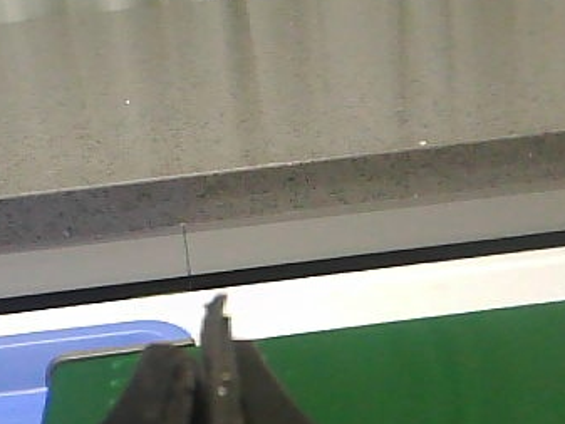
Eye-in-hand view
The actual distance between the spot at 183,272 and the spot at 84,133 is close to 141mm.
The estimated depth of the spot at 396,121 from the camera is 610mm.
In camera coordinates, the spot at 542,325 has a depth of 427mm.
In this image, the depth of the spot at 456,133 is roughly 586mm.
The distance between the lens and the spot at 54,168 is 573mm.
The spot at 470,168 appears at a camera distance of 580mm.
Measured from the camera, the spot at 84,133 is 633mm away.
